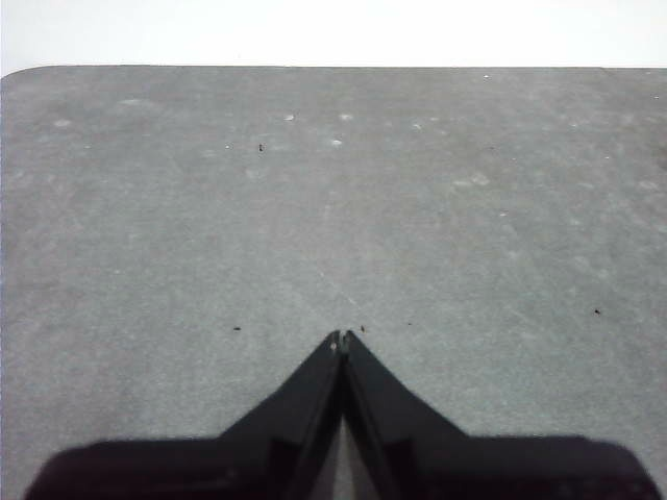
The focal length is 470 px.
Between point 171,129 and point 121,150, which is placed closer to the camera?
point 121,150

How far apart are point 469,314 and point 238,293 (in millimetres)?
145

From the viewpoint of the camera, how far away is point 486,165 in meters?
0.454

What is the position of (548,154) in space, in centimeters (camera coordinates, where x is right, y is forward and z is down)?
(20.8, 47.7, -9.7)

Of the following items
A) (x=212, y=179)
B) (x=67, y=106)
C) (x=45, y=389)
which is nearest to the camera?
(x=45, y=389)

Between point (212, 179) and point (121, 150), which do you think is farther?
point (121, 150)

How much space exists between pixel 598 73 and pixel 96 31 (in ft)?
2.370

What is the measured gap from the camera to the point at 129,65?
681 millimetres

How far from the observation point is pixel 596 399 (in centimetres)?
24.4

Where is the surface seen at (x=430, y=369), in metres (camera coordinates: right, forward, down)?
(0.048, 0.256, 0.064)

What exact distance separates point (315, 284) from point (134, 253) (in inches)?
5.07

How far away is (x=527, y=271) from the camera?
326mm

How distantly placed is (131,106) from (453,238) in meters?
0.411

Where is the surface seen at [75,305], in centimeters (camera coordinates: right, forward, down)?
(-16.0, 28.6, 3.3)

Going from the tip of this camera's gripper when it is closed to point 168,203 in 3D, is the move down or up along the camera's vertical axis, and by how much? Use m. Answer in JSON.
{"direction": "up", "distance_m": 0.065}

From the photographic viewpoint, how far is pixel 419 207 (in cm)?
38.8

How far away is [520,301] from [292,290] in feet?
0.477

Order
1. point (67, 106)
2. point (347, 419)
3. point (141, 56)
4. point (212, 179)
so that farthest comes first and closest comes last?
1. point (141, 56)
2. point (67, 106)
3. point (212, 179)
4. point (347, 419)

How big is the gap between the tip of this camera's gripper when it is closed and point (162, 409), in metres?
0.141

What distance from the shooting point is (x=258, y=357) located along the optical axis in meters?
0.258

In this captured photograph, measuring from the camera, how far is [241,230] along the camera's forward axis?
0.354 meters

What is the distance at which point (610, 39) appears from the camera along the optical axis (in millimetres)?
713

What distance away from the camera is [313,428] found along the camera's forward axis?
0.084 metres

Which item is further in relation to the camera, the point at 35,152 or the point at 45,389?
the point at 35,152

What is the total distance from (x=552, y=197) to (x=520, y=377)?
211 millimetres

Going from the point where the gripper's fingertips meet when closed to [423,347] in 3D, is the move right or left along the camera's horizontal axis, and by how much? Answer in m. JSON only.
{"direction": "right", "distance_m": 0.047}

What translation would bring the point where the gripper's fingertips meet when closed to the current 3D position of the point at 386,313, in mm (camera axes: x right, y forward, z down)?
(27, 157, 11)
